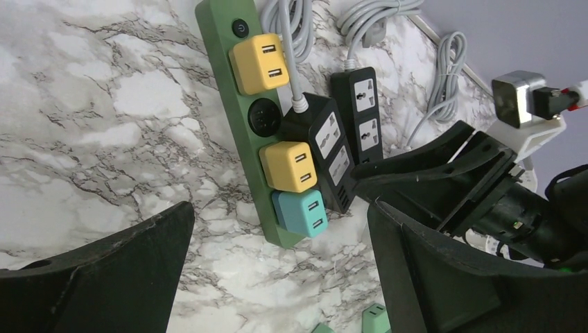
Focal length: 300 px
Along where the gripper points, the separation between its tips and the yellow plug @ (x=256, y=55) is 0.128 meters.
The side of the gripper that the yellow plug @ (x=256, y=55) is on is the left.
